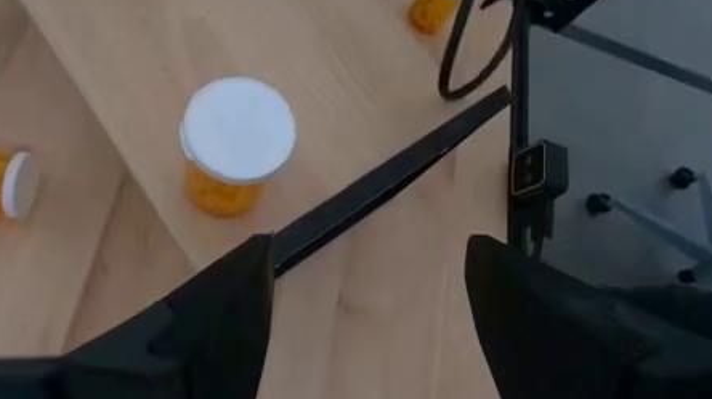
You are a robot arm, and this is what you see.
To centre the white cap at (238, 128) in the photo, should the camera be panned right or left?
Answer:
Left.
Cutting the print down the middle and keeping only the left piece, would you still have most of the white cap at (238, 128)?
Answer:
Yes.
